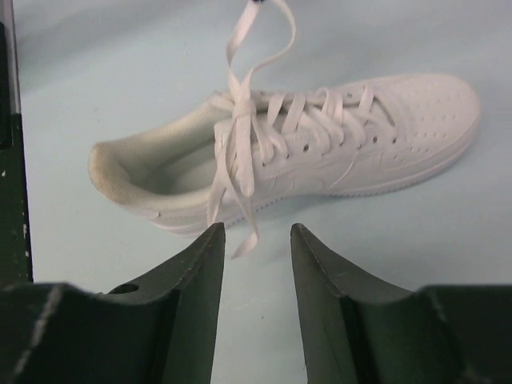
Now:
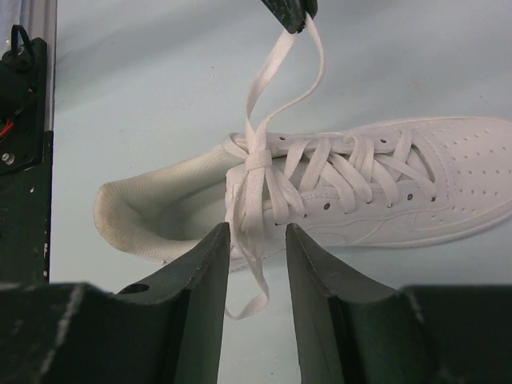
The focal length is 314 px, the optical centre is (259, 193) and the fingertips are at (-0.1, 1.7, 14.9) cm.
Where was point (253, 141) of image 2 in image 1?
[238, 91]
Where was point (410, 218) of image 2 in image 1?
[376, 158]
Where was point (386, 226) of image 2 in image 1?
[356, 167]
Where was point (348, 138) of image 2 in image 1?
[320, 92]
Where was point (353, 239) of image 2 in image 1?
[329, 183]
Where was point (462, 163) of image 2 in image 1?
[416, 111]
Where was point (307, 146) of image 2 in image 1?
[285, 97]
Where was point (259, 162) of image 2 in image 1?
[245, 109]
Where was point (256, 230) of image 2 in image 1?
[246, 170]
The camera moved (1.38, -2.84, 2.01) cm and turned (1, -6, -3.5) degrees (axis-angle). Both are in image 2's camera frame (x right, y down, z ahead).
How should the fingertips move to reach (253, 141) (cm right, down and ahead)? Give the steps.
Same point in image 1: (238, 91)
Lens distortion: small
Corrected for the turn = (238, 91) rotated by (-1, 6, 3.5) degrees = (277, 97)
Parallax in y = 97 - 141 = -44 px
Pixels from centre = 97 - 193 = -96 px
Depth = (focal length * move down - pixels from centre * move ahead) / parallax = (314 * (-2.84) - (-96) * 2.01) / (-44) = (-891.76 - (-192.96)) / (-44) = -698.8 / (-44) = 15.9 cm
Right of the camera = (x - centre x) * depth / focal length = (253 - 259) * 15.9 / 314 = -0.3 cm
Down from the camera = (y - centre y) * depth / focal length = (141 - 193) * 15.9 / 314 = -2.6 cm
Offset = (right, down, depth) - fingertips = (-0.3, -2.6, 15.9) - (-0.1, 1.7, 14.9) = (-0.2, -4.3, 1.0) cm
If I closed now, would that point be between the fingertips? no
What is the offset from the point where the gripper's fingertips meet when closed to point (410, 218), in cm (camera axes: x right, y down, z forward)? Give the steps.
Same point in image 1: (376, 158)
Lens distortion: small
Corrected for the turn = (376, 158) rotated by (-1, 6, 3.5) degrees = (417, 171)
Parallax in y = 171 - 218 = -47 px
Pixels from centre = 171 - 193 = -22 px
Depth = (focal length * move down - pixels from centre * move ahead) / parallax = (314 * (-2.84) - (-22) * 2.01) / (-47) = (-891.76 - (-44.22)) / (-47) = -847.54 / (-47) = 18.0 cm
Right of the camera = (x - centre x) * depth / focal length = (410 - 259) * 18.0 / 314 = 8.7 cm
Down from the camera = (y - centre y) * depth / focal length = (218 - 193) * 18.0 / 314 = 1.4 cm
Offset = (right, down, depth) - fingertips = (8.7, 1.4, 18.0) - (-0.1, 1.7, 14.9) = (8.8, -0.3, 3.1) cm
If I closed now, would that point be between the fingertips? no
